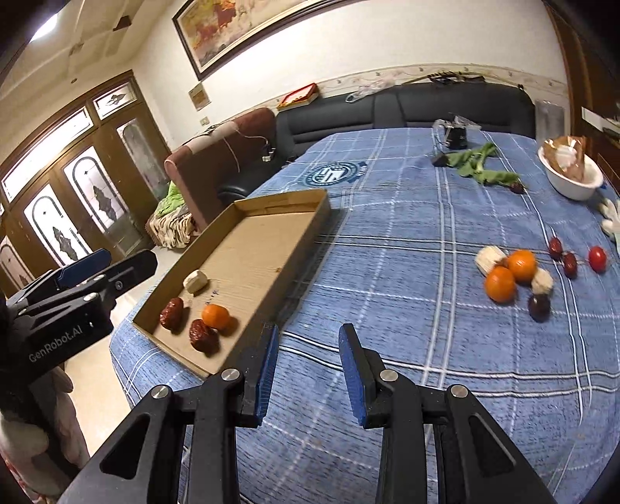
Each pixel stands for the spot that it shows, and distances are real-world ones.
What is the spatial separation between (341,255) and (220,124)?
1728 millimetres

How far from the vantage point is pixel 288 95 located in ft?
4.976

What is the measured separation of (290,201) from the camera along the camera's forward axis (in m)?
0.393

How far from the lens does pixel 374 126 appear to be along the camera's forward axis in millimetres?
1190

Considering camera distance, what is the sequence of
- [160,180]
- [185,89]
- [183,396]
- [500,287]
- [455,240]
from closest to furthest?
[183,396] < [500,287] < [455,240] < [185,89] < [160,180]

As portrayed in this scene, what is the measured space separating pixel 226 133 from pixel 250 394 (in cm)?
179.7

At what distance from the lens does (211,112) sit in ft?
6.763

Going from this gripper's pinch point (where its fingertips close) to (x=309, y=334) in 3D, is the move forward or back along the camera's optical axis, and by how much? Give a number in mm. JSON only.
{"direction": "forward", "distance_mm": 94}

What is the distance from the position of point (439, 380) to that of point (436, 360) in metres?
0.018

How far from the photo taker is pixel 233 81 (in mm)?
1648

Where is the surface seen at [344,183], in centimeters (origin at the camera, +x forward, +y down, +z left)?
(43.7, -16.3, -7.3)

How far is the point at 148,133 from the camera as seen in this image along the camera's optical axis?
97.86 inches

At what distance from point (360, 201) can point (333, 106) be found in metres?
1.289

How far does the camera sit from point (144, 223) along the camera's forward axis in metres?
2.786

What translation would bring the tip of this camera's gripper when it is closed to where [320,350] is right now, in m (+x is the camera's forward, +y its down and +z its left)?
(0.078, 0.039, -0.011)

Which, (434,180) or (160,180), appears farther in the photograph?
(160,180)

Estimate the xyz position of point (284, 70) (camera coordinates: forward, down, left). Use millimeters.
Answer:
(1397, -1557, 175)

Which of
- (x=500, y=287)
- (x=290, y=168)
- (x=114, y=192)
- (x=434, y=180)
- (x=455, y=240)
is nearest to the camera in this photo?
(x=500, y=287)

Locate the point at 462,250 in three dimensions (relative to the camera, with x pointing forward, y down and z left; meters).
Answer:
(0.229, -0.019, -0.178)

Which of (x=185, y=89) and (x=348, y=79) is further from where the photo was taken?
(x=185, y=89)

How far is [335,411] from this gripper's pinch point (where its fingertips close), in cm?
8.4

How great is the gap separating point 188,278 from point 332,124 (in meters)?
1.419

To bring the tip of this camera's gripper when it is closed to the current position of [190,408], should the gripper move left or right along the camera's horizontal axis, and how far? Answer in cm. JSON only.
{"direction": "left", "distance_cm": 4.0}

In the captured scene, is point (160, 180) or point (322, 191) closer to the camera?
point (322, 191)

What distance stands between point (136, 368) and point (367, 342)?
0.285 meters

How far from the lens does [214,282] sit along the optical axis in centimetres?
33.0

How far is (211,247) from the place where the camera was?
1.328 ft
